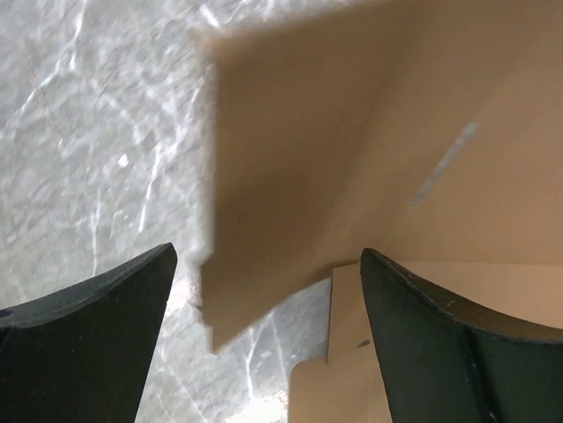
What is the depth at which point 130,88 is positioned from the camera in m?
0.335

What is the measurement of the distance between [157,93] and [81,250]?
163 millimetres

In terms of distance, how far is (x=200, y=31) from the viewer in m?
0.339

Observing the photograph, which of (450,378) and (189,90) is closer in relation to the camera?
(450,378)

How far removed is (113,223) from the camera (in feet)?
1.041

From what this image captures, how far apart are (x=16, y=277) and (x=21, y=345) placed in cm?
32.3

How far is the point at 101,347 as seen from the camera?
9.0cm

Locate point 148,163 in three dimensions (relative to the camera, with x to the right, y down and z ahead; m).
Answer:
(-0.124, -0.044, 0.323)

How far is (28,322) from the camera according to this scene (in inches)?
2.69

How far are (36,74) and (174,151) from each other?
0.547ft

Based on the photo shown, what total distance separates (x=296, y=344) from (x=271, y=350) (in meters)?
0.022

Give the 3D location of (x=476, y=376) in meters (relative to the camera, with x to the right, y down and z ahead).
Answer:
(0.035, 0.029, 0.061)

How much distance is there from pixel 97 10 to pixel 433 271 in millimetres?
403

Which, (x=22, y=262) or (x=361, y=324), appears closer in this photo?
(x=361, y=324)

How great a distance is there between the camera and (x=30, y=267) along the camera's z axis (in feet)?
1.039

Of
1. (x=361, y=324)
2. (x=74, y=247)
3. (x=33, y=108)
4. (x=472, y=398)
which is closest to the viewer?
(x=472, y=398)

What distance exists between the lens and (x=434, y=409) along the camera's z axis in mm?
80

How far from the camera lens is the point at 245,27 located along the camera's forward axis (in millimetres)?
336

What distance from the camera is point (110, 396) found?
0.313 ft

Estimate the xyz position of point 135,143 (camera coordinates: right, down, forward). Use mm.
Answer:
(-137, -64, 327)

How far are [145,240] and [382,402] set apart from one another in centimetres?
24.4

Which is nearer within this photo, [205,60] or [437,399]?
[437,399]

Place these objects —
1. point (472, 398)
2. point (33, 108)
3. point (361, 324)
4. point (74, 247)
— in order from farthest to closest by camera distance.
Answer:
1. point (33, 108)
2. point (74, 247)
3. point (361, 324)
4. point (472, 398)
